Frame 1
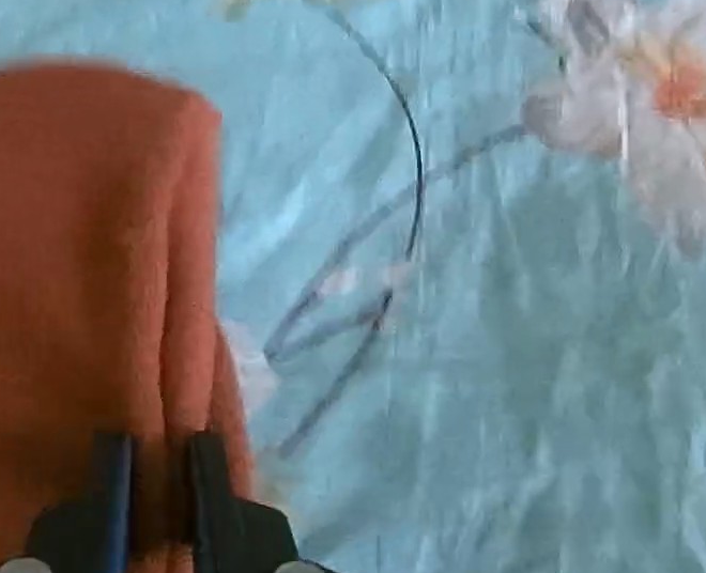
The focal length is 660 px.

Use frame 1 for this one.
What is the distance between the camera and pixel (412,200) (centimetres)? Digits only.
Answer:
18.4
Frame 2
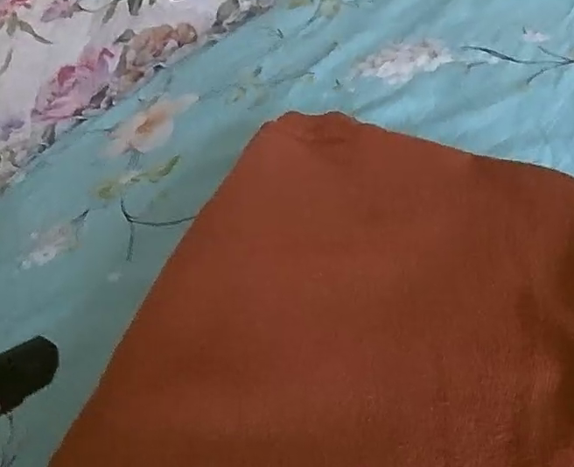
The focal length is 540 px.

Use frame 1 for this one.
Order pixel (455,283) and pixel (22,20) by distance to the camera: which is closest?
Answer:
pixel (455,283)
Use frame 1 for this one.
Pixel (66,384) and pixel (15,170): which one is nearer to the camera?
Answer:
pixel (66,384)
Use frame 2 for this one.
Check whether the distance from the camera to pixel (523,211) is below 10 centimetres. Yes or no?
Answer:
No.
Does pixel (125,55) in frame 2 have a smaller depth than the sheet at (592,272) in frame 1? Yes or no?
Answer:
No.
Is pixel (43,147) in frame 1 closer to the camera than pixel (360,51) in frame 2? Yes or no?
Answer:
Yes.
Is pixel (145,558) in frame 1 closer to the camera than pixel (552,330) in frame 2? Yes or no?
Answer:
Yes.
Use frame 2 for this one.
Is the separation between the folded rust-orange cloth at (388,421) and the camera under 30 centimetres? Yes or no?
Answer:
Yes.
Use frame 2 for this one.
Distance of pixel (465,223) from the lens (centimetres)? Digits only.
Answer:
23.2
